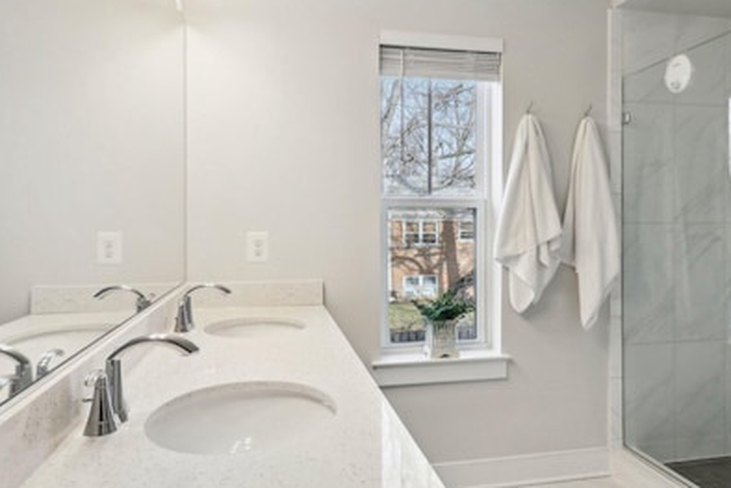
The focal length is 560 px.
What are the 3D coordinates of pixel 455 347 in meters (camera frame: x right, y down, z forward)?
(0.41, 0.46, 2.51)

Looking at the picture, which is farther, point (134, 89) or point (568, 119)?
point (568, 119)

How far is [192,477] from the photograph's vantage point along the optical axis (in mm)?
833

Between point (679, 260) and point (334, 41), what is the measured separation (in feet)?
6.00

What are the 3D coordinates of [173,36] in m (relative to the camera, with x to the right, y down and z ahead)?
(-0.67, -0.74, 2.07)

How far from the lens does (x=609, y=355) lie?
260 cm

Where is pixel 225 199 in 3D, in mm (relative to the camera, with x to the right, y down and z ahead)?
(-553, -183, 2345)

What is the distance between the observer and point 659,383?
2515mm

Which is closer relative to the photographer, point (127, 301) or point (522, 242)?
point (127, 301)

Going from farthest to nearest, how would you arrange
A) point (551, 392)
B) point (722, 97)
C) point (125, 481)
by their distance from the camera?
point (551, 392) > point (722, 97) > point (125, 481)

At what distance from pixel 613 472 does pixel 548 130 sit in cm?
163

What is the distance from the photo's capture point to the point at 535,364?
256 cm

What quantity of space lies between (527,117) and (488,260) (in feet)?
2.25

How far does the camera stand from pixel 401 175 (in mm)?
2569

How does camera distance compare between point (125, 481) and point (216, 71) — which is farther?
point (216, 71)

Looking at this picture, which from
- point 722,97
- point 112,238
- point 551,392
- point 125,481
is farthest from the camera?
point 551,392

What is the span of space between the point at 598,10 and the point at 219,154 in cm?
187

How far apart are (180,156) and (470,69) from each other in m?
1.27

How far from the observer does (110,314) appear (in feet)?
4.57

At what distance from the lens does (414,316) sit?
2602mm

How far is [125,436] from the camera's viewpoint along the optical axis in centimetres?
100

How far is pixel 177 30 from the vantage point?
213 cm

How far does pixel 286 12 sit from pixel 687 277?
6.94 feet
